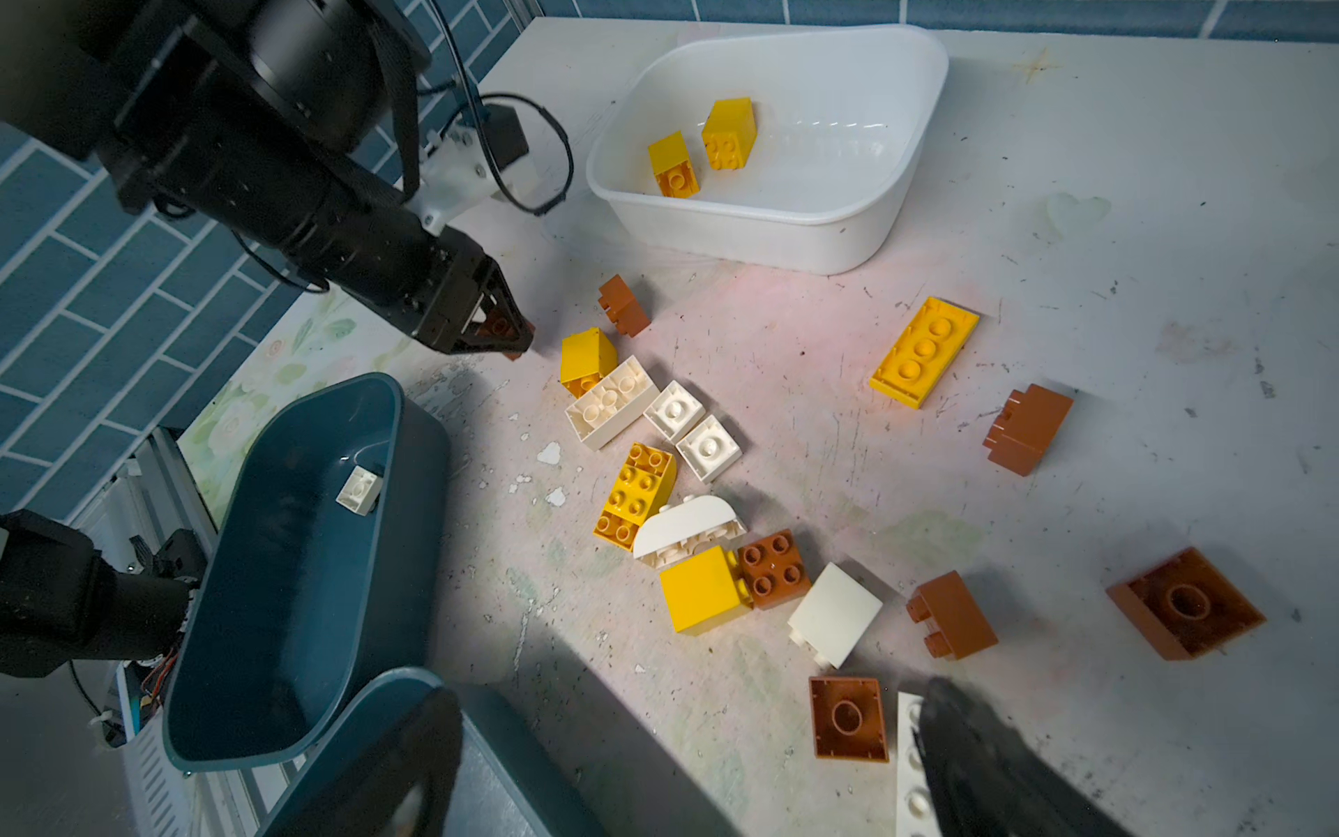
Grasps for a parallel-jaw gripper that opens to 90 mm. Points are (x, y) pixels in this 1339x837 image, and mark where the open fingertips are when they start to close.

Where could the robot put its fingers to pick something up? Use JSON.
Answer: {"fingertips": [[898, 643], [989, 601]]}

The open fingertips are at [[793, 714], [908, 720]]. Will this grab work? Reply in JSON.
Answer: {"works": true}

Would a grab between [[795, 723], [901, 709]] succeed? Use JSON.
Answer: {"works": true}

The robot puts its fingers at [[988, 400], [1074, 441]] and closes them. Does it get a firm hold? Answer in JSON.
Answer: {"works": true}

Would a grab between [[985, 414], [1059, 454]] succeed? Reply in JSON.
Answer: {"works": true}

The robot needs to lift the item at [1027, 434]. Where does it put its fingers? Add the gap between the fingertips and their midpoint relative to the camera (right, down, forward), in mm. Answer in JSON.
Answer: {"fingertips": [[972, 416], [1067, 460]], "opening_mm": 47, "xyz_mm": [181, 0, 254]}

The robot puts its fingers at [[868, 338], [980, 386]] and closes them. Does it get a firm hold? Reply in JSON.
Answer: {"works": true}

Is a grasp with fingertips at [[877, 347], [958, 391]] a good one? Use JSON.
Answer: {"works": true}

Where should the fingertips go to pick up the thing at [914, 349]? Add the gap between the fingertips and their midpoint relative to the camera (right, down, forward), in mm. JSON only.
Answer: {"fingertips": [[882, 340], [967, 380]], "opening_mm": 54, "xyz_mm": [150, -45, 292]}

